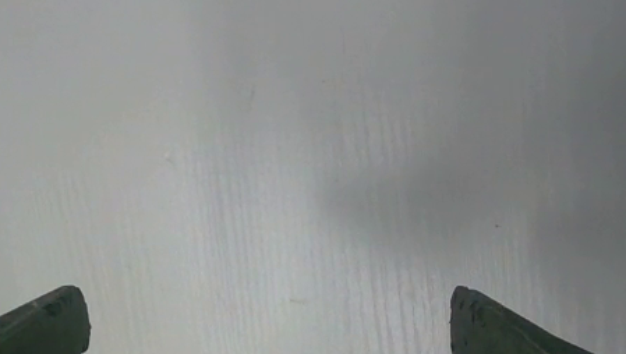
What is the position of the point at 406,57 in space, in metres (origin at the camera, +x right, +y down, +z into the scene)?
(0.027, -0.035, 0.182)

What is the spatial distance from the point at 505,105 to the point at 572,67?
1.9cm

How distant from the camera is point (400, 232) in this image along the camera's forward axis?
0.622 ft

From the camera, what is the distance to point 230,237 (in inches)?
8.65

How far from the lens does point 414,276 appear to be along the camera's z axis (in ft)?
0.62

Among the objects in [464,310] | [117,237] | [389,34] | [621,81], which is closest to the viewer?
[464,310]

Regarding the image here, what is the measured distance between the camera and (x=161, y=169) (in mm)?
230

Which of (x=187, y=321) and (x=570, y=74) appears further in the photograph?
(x=187, y=321)

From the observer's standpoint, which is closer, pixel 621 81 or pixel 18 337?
pixel 18 337

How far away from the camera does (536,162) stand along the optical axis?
0.555ft

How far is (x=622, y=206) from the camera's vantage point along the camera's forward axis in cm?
16.1

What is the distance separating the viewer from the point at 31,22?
0.25 meters

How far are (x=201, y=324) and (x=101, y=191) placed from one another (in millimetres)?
70

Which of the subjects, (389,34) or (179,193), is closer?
(389,34)

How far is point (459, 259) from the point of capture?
0.18 m

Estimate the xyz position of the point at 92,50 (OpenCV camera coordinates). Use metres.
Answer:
(-0.087, -0.049, 0.237)

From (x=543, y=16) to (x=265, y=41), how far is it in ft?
0.28

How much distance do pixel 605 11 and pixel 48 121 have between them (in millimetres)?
212

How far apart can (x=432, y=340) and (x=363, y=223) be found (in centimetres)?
4.4

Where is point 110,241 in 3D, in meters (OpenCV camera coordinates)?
(-0.086, 0.028, 0.248)

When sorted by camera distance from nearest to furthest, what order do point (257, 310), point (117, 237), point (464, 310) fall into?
point (464, 310) → point (257, 310) → point (117, 237)

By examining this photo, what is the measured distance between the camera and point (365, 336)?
0.20 m
